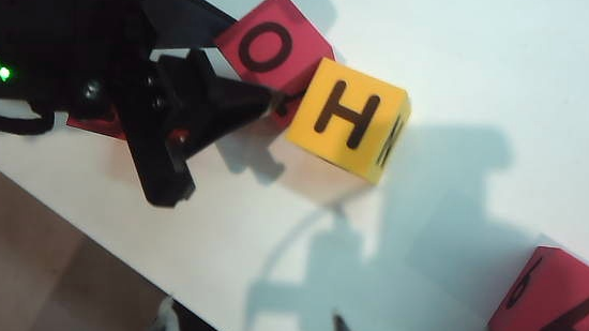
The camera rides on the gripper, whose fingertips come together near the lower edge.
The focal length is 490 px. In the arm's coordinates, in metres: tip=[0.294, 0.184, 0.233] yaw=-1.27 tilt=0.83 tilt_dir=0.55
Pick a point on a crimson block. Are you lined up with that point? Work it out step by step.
Crimson block: at (273, 47)
Spot straight below the gripper: (378, 282)
Offset right in the image ≈ -0.048 m
Offset up in the image ≈ 0.126 m
Image right, in the arm's axes = (cos(yaw), sin(yaw)) = (cos(-1.27), sin(-1.27)) = (0.296, -0.955)
Image up, in the arm's axes = (-sin(yaw), cos(yaw)) = (0.955, 0.296)
Move = offset right × image right + offset up × image up = -0.048 × (0.296, -0.955) + 0.126 × (0.955, 0.296) = (0.106, 0.083) m
Goal = tip + move = (0.294, 0.184) + (0.106, 0.083) = (0.400, 0.267) m
Distance to move = √(0.106² + 0.083²) = 0.135 m
Lined up (within 0.02 m)? 0.135 ≥ 0.02, so no
